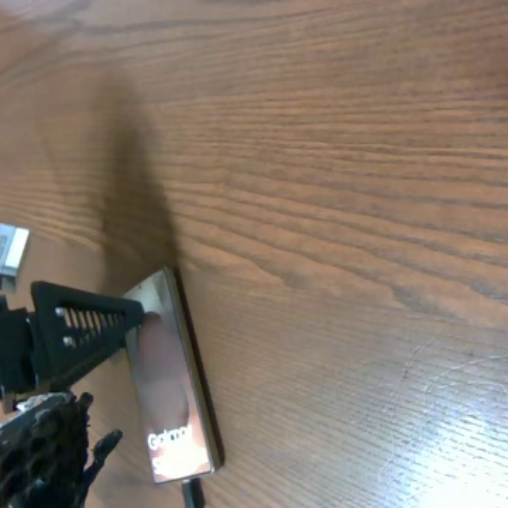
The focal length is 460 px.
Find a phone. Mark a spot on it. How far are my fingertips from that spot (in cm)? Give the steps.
Where the fingertips would meet: pixel (293, 419), depth ≈ 9.5 cm
Phone: pixel (178, 425), depth ≈ 35.3 cm
Forward = object depth − fingertip depth = 35.3 − 9.5 = 25.8 cm
Right of the fingertips ≈ -9.0 cm
Down from the fingertips ≈ 10.0 cm
Total distance = √(forward² + right² + down²) = √(25.8² + (-9.0)² + 10.0²) = 29.1 cm
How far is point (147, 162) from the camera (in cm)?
41.9
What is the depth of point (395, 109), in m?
0.276
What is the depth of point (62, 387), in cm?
30.0
